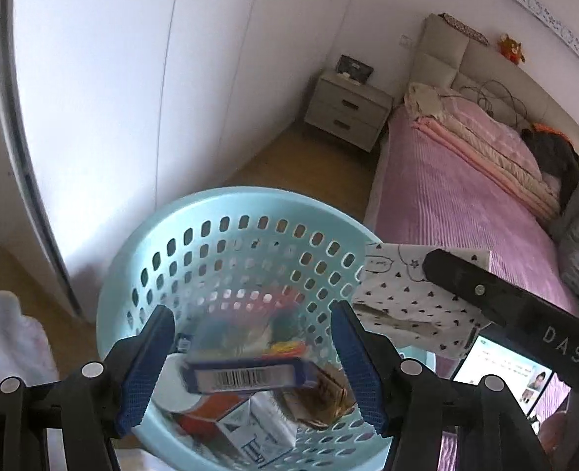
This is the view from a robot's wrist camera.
Operator: I'm trying to figure out how much farther back the spot at x=462, y=94 is than the spot at x=106, y=344. Any idea? Tell me briefly.
Robot: Looks like 135.1 centimetres.
Operator: I'm trying to figure out how much farther back the spot at x=367, y=99 is than the spot at x=156, y=51. Any idea? Tell me briefly.
Robot: Looks like 121.3 centimetres.
Operator: I'm trying to figure out how much farther back the spot at x=272, y=129 is than the spot at x=291, y=280. Any idea? Tell me briefly.
Robot: Looks like 121.8 centimetres.
Operator: Distance of the spot at x=453, y=267 from the lens? Tell me briefly.
Robot: About 14.6 centimetres from the camera.
